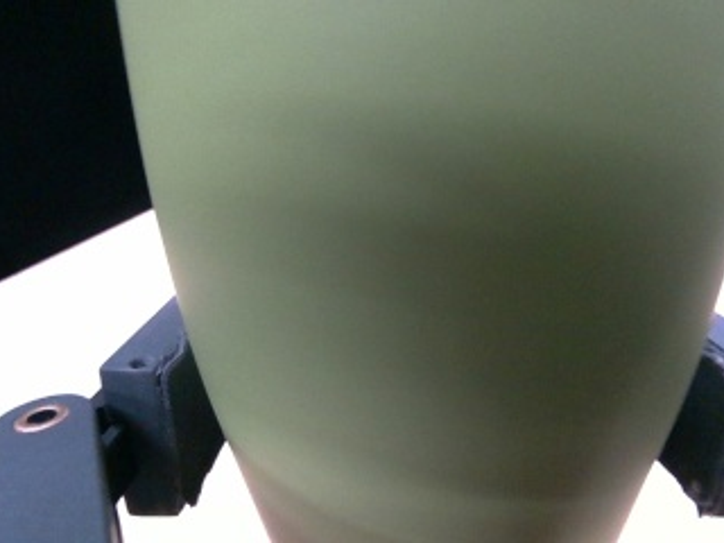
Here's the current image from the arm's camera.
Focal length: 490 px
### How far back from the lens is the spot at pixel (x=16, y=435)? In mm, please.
Close to 61 millimeters.

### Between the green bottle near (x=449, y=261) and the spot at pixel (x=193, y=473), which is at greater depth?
It would be the spot at pixel (x=193, y=473).

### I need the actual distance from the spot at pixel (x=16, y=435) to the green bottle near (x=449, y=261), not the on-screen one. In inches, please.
Best guess: 2.2 inches.

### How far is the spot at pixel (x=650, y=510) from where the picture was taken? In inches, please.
Roughly 8.5 inches from the viewpoint.

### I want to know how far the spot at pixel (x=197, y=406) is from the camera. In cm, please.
I'd say 7.8 centimeters.

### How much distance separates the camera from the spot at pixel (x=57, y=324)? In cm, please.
It's about 41.9 centimeters away.

